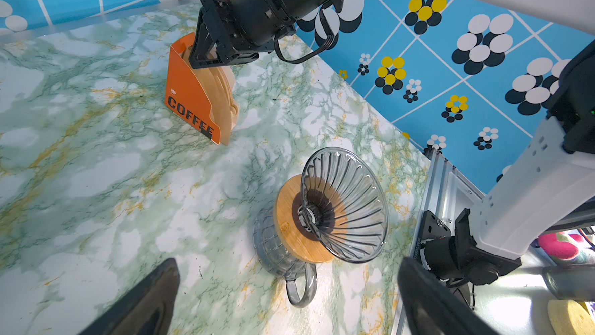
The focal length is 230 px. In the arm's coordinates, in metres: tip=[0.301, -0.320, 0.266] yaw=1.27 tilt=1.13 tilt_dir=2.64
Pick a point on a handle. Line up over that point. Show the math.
Handle: at (312, 277)
Going straight down, the gripper lands at: (207, 299)
Gap right in the picture ≈ 0.105 m
Gap up in the picture ≈ 0.018 m
Picture right, in the arm's axes = (cos(yaw), sin(yaw)) = (cos(1.27), sin(1.27)) = (0.296, 0.955)
Picture up, in the arm's axes = (-sin(yaw), cos(yaw)) = (-0.955, 0.296)
Move = gap right × picture right + gap up × picture up = 0.105 × (0.296, 0.955) + 0.018 × (-0.955, 0.296) = (0.014, 0.106) m
Target = tip + move = (0.301, -0.320) + (0.014, 0.106) = (0.315, -0.214) m
Length of the move = √(0.014² + 0.106²) = 0.107 m
Lined up before the move (within 0.02 m)? 0.107 ≥ 0.02, so no
